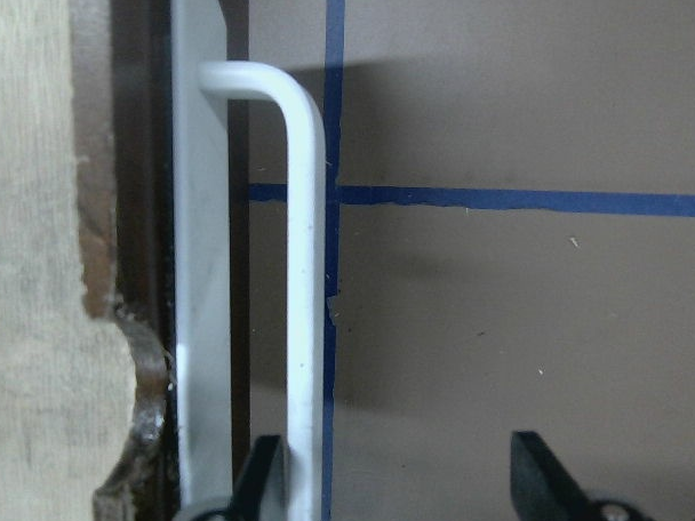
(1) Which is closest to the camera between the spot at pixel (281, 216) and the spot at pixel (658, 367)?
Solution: The spot at pixel (658, 367) is nearer the lens.
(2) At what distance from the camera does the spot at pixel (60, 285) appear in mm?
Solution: Looks like 189 mm.
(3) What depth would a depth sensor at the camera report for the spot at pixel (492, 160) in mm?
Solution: Estimated at 258 mm.
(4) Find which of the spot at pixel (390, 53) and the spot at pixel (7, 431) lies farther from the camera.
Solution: The spot at pixel (390, 53) is farther.
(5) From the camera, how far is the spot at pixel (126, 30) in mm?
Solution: Its depth is about 112 mm.
